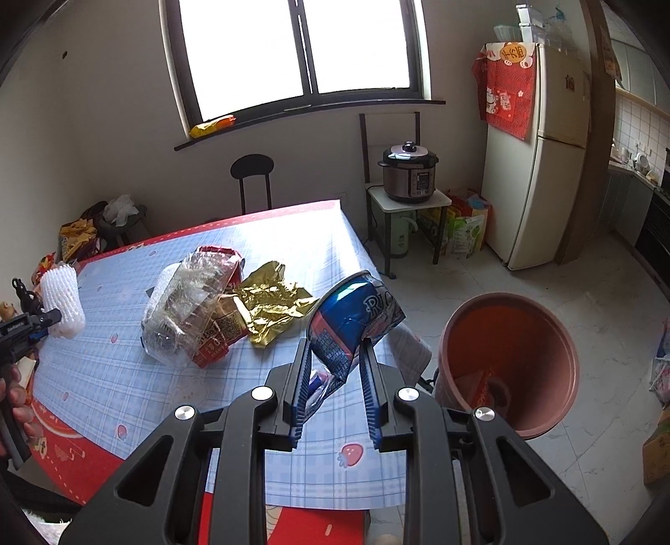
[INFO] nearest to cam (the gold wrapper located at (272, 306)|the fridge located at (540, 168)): The gold wrapper.
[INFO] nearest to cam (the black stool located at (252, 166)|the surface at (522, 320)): The surface at (522, 320).
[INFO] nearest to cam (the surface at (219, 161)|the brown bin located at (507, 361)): The brown bin located at (507, 361).
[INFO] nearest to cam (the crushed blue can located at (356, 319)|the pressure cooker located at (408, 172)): The crushed blue can.
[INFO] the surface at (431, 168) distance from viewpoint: 108 cm.
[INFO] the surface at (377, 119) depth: 123 cm.
